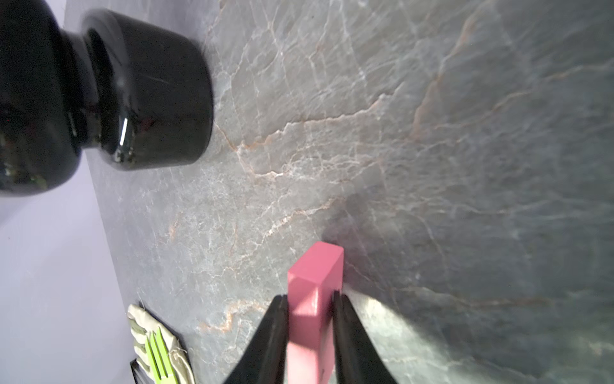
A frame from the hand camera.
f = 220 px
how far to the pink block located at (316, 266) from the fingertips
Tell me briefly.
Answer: The distance separating the pink block located at (316, 266) from the fingertips is 0.023 meters.
